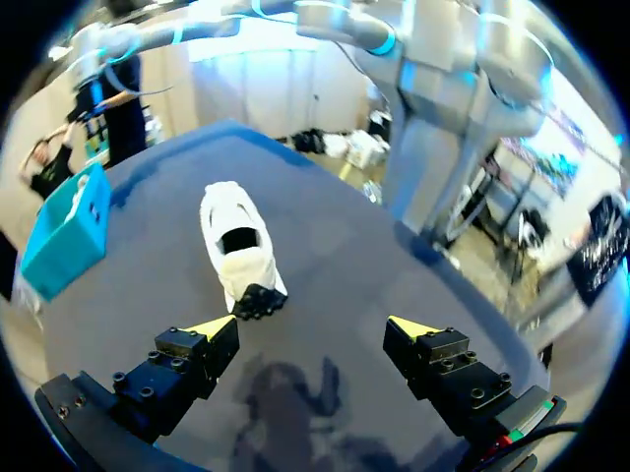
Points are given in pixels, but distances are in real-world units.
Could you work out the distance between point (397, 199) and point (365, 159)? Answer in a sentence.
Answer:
The 3D distance between point (397, 199) and point (365, 159) comes to 1575 millimetres.
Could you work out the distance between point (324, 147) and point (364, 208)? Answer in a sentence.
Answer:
The 3D distance between point (324, 147) and point (364, 208) comes to 2098 millimetres.
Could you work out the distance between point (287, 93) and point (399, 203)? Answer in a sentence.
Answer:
The 3D distance between point (287, 93) and point (399, 203) comes to 2041 millimetres.
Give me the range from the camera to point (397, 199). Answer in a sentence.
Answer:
From where the picture was taken, point (397, 199) is about 762 millimetres away.
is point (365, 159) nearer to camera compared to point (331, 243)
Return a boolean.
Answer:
False
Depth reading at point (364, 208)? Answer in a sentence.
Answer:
The depth of point (364, 208) is 477 millimetres.
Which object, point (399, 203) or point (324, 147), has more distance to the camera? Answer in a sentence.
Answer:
Of point (399, 203) and point (324, 147), the one with the larger depth is point (324, 147).
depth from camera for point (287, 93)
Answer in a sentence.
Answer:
Point (287, 93) lies at roughly 1947 millimetres from the camera.
